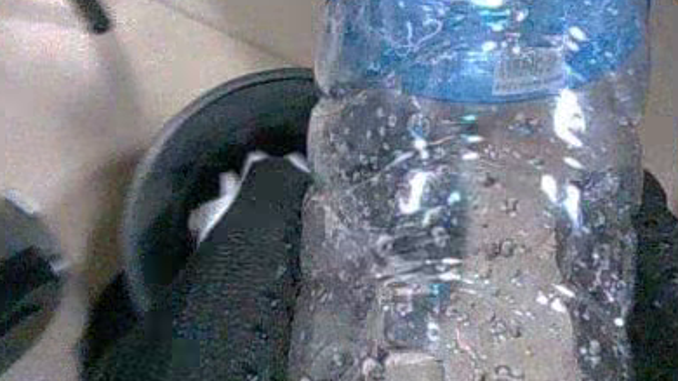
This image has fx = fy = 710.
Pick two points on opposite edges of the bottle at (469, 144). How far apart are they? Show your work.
Actual span: about 3.9 cm
Endpoints: (309, 135), (641, 154)
Apparent span = sqrt((641 - 309)^2 + (154 - 135)^2) = 333 px
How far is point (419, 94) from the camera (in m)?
0.079
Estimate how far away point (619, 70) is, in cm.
8.4
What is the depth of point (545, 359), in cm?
6.6
